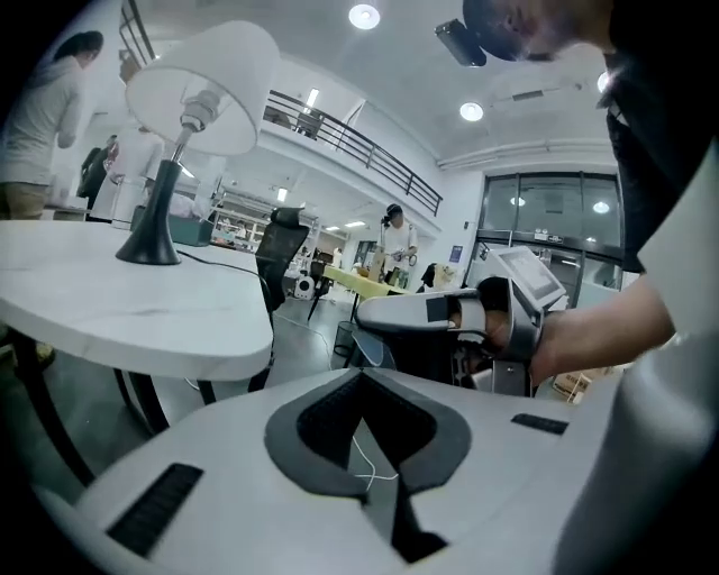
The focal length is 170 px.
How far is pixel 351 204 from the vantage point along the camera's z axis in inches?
173.74

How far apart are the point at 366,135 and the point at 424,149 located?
1.981 metres

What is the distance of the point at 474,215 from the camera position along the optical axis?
12.287ft

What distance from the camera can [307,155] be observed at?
2.501m

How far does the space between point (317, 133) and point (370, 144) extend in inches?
46.90

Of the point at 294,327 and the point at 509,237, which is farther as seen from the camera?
the point at 509,237

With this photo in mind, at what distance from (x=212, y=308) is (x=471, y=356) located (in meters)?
0.222

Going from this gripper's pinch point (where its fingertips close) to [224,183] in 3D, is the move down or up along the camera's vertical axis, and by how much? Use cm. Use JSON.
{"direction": "up", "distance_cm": 174.2}

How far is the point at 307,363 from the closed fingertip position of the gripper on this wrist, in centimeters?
133.1

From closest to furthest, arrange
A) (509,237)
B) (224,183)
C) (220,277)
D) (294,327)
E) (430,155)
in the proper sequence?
(220,277) < (294,327) < (224,183) < (509,237) < (430,155)

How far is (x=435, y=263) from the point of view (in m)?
4.458

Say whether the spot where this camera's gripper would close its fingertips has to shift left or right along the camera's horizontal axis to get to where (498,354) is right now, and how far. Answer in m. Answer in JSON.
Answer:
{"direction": "right", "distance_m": 0.098}

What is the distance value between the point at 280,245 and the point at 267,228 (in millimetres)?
287

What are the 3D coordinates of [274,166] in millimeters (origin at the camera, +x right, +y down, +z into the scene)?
(-1789, -2531, 2924)

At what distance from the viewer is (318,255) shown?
11.015ft

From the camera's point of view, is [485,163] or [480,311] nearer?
[480,311]

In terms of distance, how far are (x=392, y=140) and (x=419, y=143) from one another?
3.446ft

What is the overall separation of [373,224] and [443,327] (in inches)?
222.76

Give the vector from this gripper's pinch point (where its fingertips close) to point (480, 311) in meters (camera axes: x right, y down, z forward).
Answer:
(0.086, -0.034, 0.006)

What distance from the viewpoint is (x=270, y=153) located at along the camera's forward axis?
2326mm

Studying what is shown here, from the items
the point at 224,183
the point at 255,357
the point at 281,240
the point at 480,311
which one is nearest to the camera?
the point at 255,357

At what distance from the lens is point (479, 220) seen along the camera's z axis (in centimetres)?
382.7

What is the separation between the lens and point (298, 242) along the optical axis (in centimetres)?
117.7

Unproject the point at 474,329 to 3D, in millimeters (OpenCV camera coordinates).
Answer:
(86, 32, 111)

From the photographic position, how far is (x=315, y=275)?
3.342 meters

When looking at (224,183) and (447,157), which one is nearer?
(224,183)

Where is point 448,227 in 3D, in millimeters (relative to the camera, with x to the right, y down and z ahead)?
(2510, -1675, 4333)
